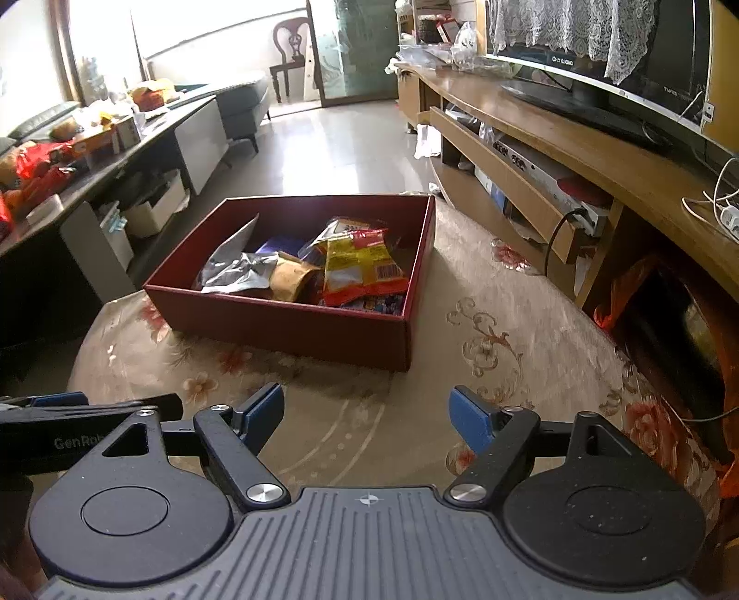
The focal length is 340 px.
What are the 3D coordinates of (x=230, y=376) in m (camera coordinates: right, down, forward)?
(-0.132, 0.061, 0.306)

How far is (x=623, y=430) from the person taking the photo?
22.2 centimetres

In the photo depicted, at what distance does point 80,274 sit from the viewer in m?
0.483

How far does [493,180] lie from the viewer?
0.562 m

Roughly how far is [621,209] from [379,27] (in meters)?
2.677

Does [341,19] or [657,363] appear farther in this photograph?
[341,19]

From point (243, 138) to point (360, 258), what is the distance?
1665 millimetres

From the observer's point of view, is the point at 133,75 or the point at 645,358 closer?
the point at 645,358

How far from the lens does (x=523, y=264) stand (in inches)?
14.45

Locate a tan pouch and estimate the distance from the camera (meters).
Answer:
(288, 277), 0.329 meters

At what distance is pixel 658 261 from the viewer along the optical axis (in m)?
0.316

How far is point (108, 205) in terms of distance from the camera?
677mm

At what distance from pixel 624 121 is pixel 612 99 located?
0.130m

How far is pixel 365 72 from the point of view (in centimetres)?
226.2

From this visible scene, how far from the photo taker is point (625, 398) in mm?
240

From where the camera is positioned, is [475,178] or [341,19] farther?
[341,19]

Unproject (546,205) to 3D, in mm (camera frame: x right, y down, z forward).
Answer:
(240, -144, 407)

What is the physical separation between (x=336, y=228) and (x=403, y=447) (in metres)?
0.230
